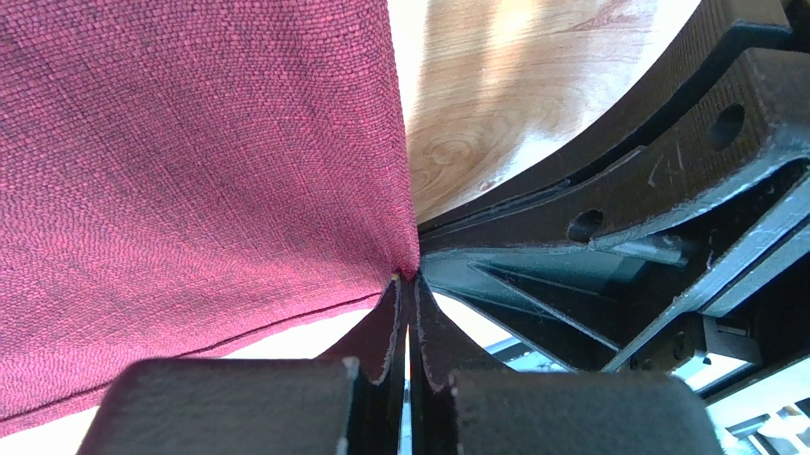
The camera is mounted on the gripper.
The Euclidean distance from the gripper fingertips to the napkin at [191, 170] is 8.0 centimeters.
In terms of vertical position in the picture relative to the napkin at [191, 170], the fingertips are further down.
